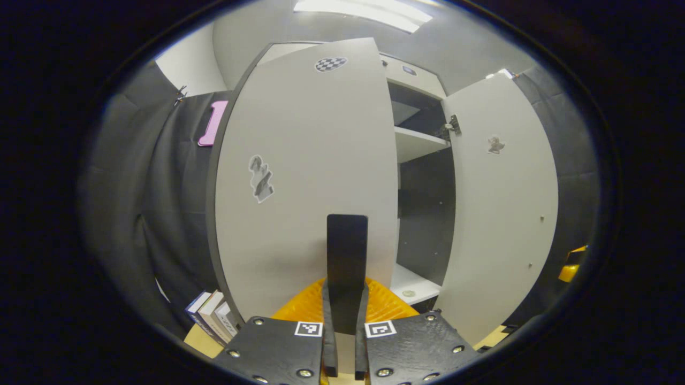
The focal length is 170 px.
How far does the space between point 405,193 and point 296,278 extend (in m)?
0.433

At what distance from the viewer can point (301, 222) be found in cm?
15.1

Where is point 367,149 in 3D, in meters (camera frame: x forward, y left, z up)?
(0.161, -0.025, 0.050)

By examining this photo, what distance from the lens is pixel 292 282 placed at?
0.147 m

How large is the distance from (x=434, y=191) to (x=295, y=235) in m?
0.363

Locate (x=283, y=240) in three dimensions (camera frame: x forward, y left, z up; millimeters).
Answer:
(148, 54, -48)

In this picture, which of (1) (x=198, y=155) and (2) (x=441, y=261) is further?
(1) (x=198, y=155)

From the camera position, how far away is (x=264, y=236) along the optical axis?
145 mm

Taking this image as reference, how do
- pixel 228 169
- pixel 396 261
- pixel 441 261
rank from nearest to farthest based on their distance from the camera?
pixel 228 169, pixel 441 261, pixel 396 261

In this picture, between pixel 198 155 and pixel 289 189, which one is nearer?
pixel 289 189

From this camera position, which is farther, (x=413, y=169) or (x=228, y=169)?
(x=413, y=169)

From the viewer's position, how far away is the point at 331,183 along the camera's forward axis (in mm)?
155

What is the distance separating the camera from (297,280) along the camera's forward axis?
0.148 meters

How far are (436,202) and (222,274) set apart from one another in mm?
442

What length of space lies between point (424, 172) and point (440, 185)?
0.068 meters

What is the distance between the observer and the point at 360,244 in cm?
12.3

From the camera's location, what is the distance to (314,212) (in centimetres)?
15.3

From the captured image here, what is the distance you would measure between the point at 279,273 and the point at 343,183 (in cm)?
12.0

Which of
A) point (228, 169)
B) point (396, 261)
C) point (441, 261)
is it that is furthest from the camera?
point (396, 261)

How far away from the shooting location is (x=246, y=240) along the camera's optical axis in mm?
142

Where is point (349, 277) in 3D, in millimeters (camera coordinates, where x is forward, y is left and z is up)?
(120, -6, -74)

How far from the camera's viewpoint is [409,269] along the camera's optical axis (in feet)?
1.492

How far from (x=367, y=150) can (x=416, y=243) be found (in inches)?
15.45
